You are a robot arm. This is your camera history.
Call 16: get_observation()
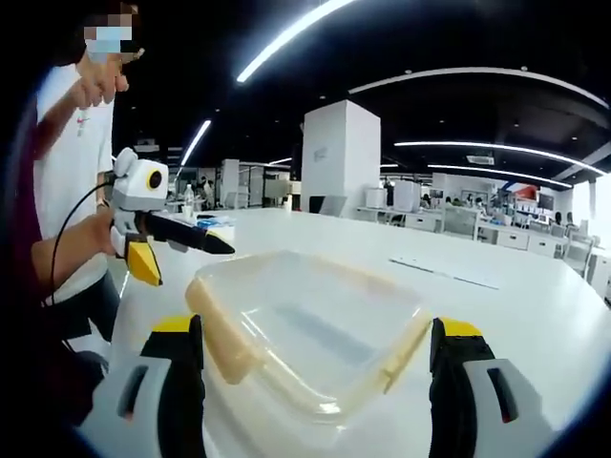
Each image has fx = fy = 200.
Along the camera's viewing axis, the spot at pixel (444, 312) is 0.246 meters out.
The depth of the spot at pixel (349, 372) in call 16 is 0.157 meters.
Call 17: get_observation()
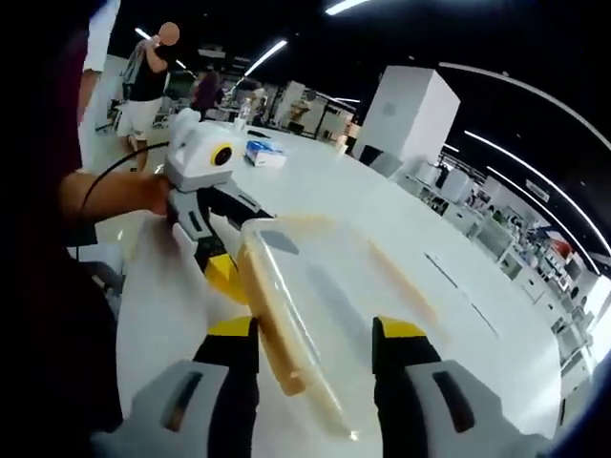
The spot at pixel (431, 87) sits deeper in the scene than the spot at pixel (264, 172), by 1.596 meters.
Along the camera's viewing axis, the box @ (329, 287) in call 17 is 0.261 meters out.
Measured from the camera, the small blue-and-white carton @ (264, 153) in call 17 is 0.580 meters away.
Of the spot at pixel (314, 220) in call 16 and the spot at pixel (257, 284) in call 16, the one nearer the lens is the spot at pixel (257, 284) in call 16.
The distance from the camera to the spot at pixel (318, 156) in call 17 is 1.116 meters.
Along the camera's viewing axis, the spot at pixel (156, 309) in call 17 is 0.143 meters out.
